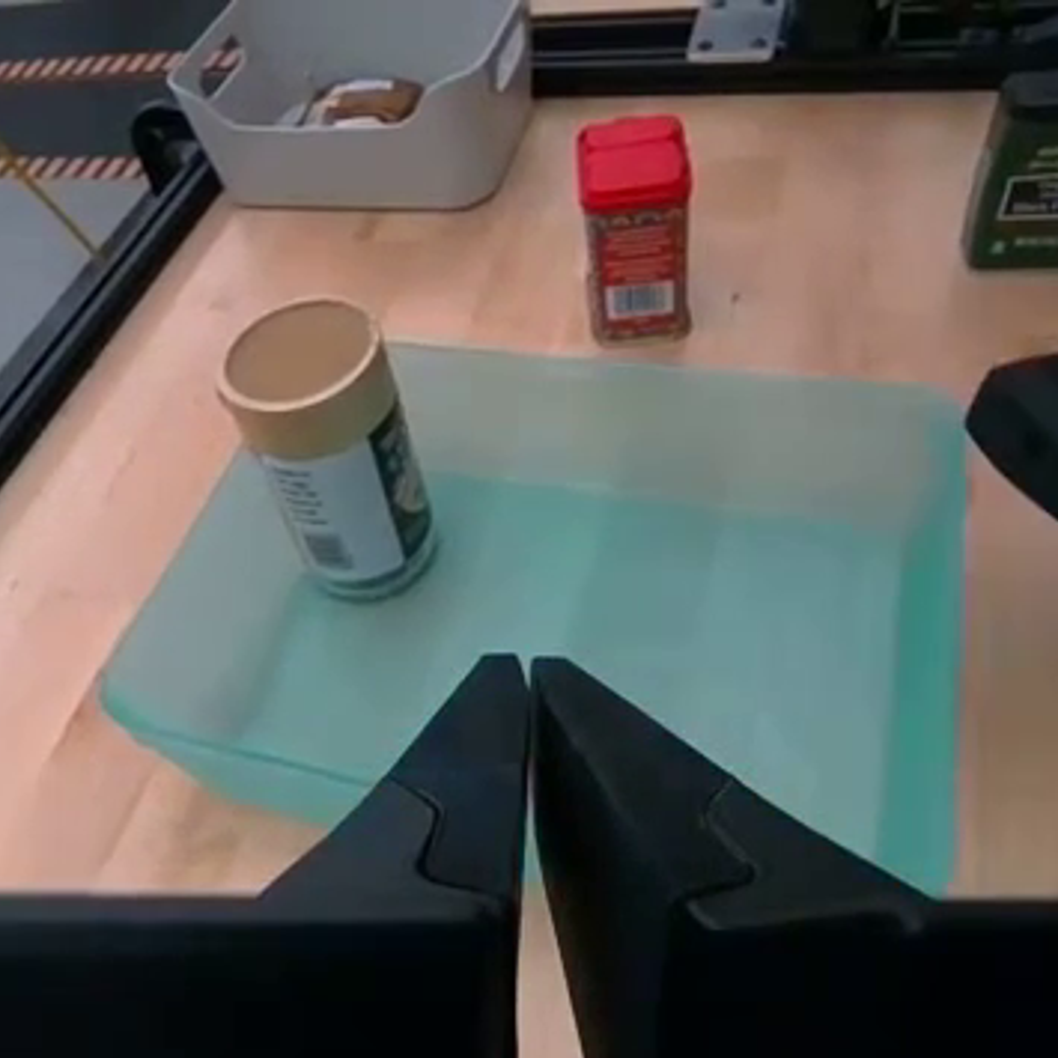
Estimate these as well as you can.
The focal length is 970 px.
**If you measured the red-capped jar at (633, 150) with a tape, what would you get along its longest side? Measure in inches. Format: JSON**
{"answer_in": 3.9}

